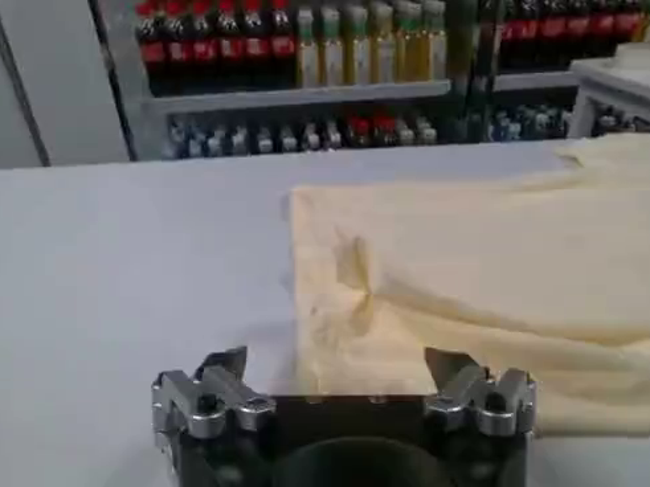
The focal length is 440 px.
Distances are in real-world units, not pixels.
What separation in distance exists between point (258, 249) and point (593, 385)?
0.253 meters

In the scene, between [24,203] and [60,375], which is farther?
[24,203]

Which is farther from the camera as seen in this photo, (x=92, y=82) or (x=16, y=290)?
(x=92, y=82)

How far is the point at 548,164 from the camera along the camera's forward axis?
0.515 metres

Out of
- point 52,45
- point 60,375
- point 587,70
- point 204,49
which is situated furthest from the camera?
point 52,45

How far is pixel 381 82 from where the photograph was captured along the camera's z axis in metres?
1.266

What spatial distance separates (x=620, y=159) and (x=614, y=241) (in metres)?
0.207

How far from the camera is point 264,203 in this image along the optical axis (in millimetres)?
454

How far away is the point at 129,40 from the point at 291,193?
97.9 cm

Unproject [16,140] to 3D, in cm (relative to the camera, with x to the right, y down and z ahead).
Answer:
(-131.4, -43.7, 180.7)

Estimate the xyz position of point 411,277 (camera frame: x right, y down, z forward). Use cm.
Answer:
(6.4, 2.5, 33.1)

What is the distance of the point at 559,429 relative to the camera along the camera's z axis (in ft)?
0.711

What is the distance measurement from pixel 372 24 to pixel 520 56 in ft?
1.467

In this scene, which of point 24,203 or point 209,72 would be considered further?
point 209,72

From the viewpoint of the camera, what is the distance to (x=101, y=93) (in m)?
1.751

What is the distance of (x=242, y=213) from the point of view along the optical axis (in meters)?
0.434

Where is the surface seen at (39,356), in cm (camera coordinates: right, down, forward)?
(-18.1, 7.2, 26.7)

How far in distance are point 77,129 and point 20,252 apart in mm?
1696

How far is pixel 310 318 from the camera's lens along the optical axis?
294 millimetres

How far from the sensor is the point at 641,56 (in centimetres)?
99.3

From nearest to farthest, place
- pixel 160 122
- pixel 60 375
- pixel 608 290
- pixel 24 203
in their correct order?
pixel 60 375
pixel 608 290
pixel 24 203
pixel 160 122

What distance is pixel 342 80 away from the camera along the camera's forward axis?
49.19 inches

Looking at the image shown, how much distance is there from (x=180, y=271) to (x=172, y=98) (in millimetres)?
1008
